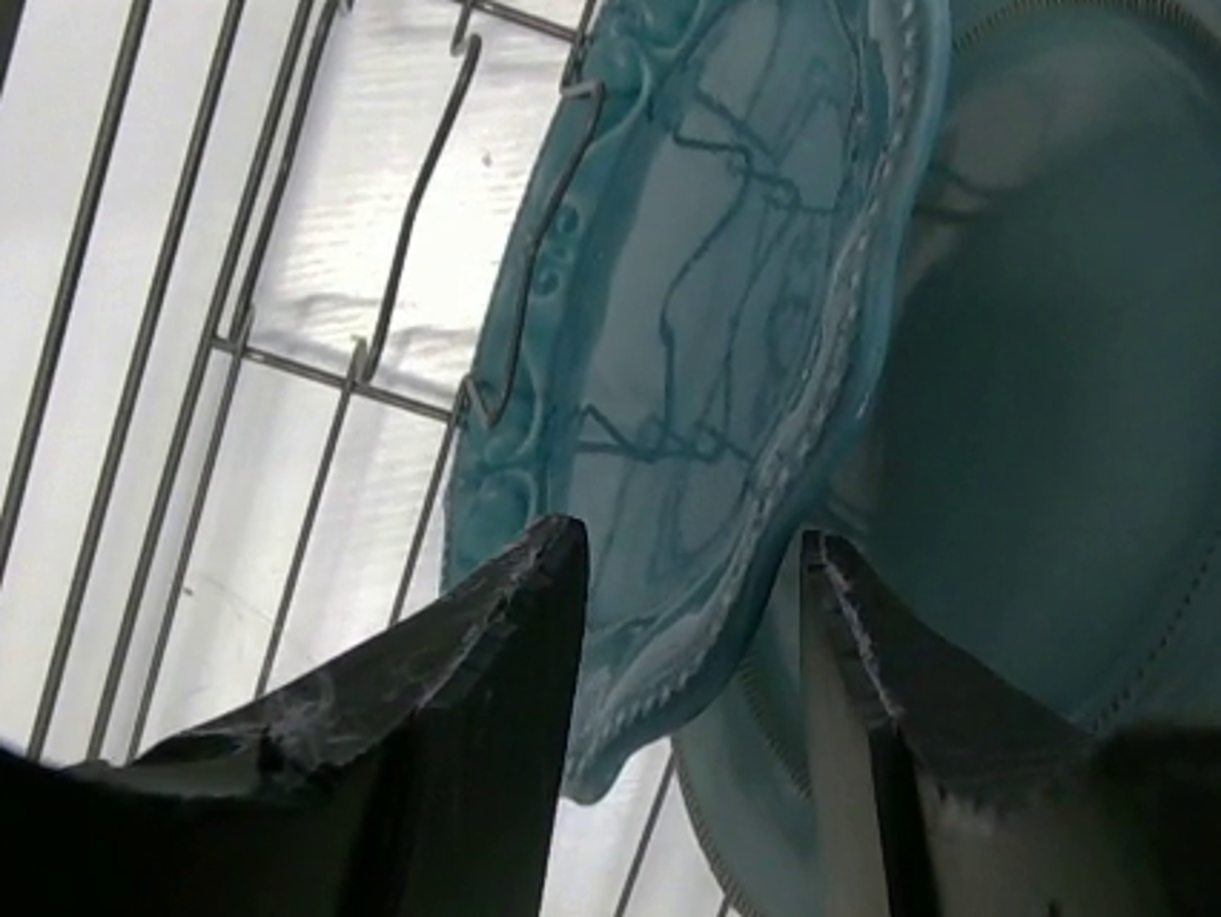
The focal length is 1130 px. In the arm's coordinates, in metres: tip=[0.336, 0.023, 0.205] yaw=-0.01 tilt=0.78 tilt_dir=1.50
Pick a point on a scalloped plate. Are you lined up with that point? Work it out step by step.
Scalloped plate: pixel (703, 219)
Where the gripper would land, going straight down: (678, 412)
Error right in the picture ≈ 0.004 m
Error up in the picture ≈ 0.050 m
Picture right, in the arm's axes = (cos(yaw), sin(yaw)) = (cos(-0.01), sin(-0.01)) = (1.000, -0.010)
Picture up, in the arm's axes = (-sin(yaw), cos(yaw)) = (0.010, 1.000)
Move = error right × picture right + error up × picture up = 0.004 × (1.000, -0.010) + 0.050 × (0.010, 1.000) = (0.005, 0.050) m
Goal = tip + move = (0.336, 0.023) + (0.005, 0.050) = (0.341, 0.073) m
Length of the move = √(0.005² + 0.050²) = 0.050 m
Lined up (within 0.02 m)? 0.050 ≥ 0.02, so no
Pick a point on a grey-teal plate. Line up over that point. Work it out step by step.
Grey-teal plate: pixel (1162, 273)
Where the gripper would land, going straight down: (678, 412)
Error right in the picture ≈ 0.074 m
Error up in the picture ≈ 0.038 m
Picture right, in the arm's axes = (cos(yaw), sin(yaw)) = (cos(-0.01), sin(-0.01)) = (1.000, -0.010)
Picture up, in the arm's axes = (-sin(yaw), cos(yaw)) = (0.010, 1.000)
Move = error right × picture right + error up × picture up = 0.074 × (1.000, -0.010) + 0.038 × (0.010, 1.000) = (0.074, 0.037) m
Goal = tip + move = (0.336, 0.023) + (0.074, 0.037) = (0.410, 0.060) m
Length of the move = √(0.074² + 0.037²) = 0.083 m
Already lined up (within 0.02 m)? 0.083 ≥ 0.02, so no
